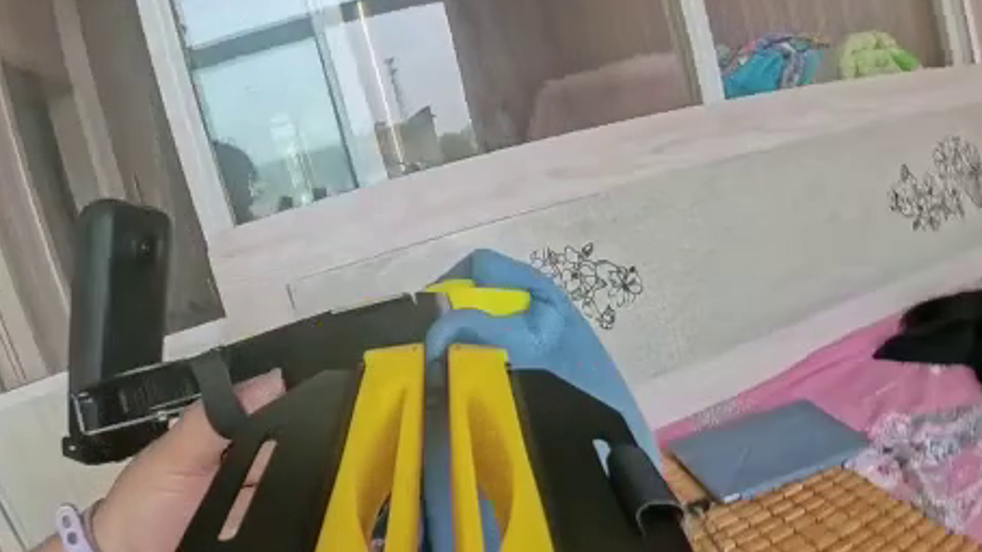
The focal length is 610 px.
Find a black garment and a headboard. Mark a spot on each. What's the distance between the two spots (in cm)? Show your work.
Black garment: at (941, 330), depth ≈ 93.5 cm
Headboard: at (710, 252), depth ≈ 99.7 cm
Gap in the image plane ≈ 52.2 cm
Depth gap = 99.7 − 93.5 = 6.2 cm
Total distance = √(gap in the image plane² + depth gap²) = √(52.2² + 6.2²) = 52.6 cm
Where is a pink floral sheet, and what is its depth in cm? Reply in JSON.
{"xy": [948, 431], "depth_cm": 75.1}
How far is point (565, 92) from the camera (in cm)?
104.9
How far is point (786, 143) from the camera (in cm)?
99.0
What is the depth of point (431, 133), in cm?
101.4
